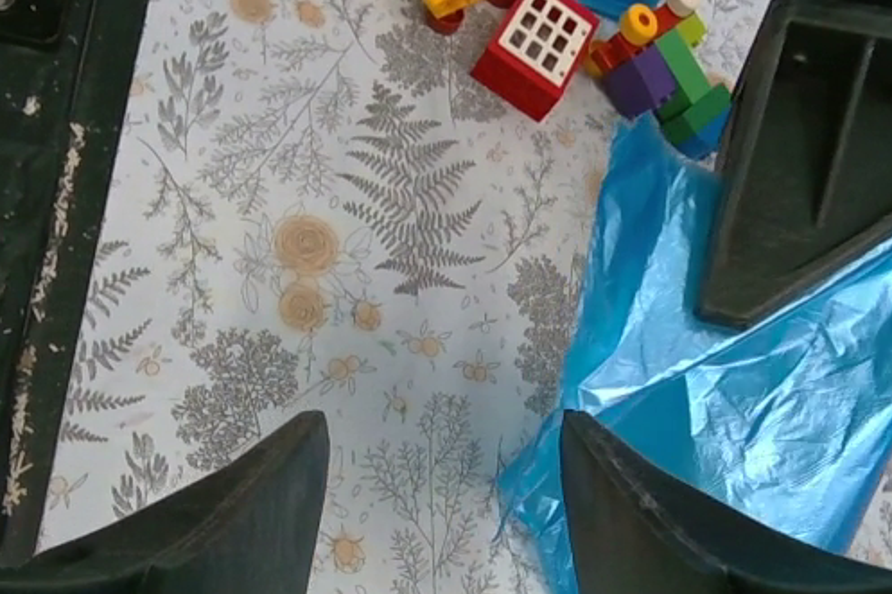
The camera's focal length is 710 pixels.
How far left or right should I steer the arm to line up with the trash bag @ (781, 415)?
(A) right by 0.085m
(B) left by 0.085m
A
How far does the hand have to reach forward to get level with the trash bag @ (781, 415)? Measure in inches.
0.7in
